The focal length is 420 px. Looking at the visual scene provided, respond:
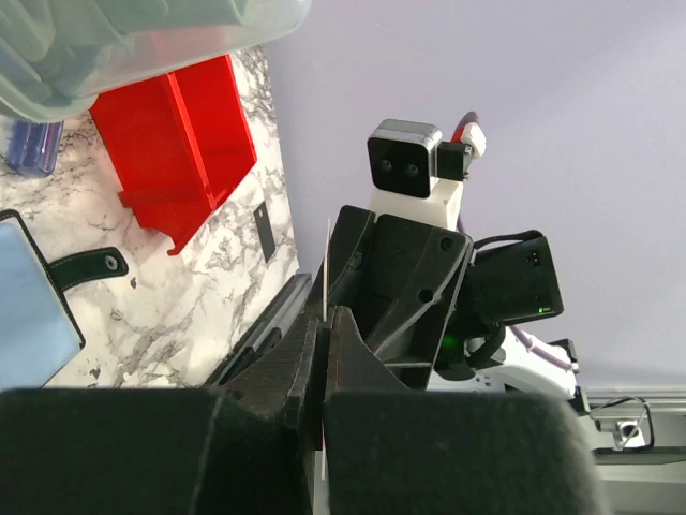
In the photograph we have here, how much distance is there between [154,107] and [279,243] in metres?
0.422

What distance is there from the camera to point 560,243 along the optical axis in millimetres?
763

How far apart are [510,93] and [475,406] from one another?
0.770 m

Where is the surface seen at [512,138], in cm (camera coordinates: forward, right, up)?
(71.6, 28.5, 21.2)

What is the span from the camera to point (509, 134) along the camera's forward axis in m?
0.715

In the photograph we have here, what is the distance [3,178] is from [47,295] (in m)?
0.074

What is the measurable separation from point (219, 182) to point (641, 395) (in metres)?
0.878

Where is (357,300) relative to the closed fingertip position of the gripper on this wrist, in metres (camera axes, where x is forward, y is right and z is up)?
(0.110, 0.013, -0.005)

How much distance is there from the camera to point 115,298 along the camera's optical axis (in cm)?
33.1

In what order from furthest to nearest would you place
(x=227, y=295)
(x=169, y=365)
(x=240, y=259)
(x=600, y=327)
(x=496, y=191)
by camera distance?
(x=600, y=327) > (x=496, y=191) > (x=240, y=259) > (x=227, y=295) > (x=169, y=365)

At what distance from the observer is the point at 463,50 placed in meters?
0.686

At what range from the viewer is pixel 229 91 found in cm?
39.5

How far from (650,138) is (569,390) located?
47.2 centimetres

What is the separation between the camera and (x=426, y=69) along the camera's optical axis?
27.69 inches

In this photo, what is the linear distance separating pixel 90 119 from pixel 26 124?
0.067 metres

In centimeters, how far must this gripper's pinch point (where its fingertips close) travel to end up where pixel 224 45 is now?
10.3

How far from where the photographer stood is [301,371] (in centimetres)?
8.6

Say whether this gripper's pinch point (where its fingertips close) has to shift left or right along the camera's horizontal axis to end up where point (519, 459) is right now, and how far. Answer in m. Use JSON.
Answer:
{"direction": "right", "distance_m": 0.019}

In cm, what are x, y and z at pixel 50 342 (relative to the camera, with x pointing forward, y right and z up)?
(26.3, -18.7, -5.1)

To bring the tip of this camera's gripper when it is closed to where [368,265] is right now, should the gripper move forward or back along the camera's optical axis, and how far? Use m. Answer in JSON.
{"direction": "forward", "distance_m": 0.111}

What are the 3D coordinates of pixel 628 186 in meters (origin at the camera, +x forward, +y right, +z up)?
(0.714, 0.484, 0.131)

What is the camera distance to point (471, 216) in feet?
2.521

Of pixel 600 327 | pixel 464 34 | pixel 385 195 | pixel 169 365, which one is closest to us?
pixel 385 195

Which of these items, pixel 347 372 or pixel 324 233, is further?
pixel 324 233

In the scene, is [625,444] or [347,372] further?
[625,444]

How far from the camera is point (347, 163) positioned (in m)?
0.772

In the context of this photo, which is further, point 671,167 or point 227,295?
point 671,167
